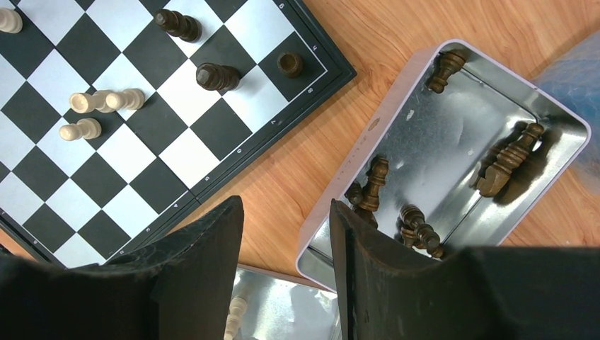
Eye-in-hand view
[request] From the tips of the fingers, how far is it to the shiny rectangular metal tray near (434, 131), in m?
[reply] 0.154 meters.
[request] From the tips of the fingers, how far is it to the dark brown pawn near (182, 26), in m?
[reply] 0.132 meters.
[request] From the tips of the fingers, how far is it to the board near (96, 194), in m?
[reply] 0.191 meters.
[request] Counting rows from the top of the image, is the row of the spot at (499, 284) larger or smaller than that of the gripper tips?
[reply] Larger.
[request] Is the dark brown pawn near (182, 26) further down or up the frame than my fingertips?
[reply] Up.
